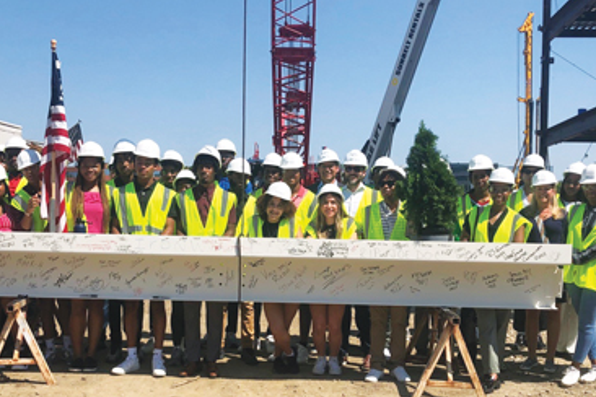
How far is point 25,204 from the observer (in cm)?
625

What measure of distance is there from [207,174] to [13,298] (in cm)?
226

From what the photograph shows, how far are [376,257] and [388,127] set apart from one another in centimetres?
794

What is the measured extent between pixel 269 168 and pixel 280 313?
203 centimetres

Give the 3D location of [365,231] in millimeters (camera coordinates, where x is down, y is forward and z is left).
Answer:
(329, 6142, -657)

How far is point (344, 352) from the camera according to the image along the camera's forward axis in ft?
22.0

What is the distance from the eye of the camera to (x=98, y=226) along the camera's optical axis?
5.82 metres

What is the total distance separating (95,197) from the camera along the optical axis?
19.1 feet

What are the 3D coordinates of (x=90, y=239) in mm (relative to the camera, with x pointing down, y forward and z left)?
(358, 5312, 1785)

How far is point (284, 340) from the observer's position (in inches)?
236

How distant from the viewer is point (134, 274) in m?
5.56

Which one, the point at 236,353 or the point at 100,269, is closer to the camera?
the point at 100,269

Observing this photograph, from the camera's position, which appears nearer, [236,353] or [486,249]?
[486,249]

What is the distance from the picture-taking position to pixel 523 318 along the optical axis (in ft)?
24.1

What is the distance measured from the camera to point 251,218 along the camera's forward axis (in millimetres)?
5957

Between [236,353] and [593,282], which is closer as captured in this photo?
[593,282]

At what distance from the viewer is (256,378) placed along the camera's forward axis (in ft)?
19.3

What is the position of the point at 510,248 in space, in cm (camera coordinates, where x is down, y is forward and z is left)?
(42, 532, -178)

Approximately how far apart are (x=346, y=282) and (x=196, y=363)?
1.65 metres

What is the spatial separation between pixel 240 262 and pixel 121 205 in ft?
4.21

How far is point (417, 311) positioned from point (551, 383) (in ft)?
4.60
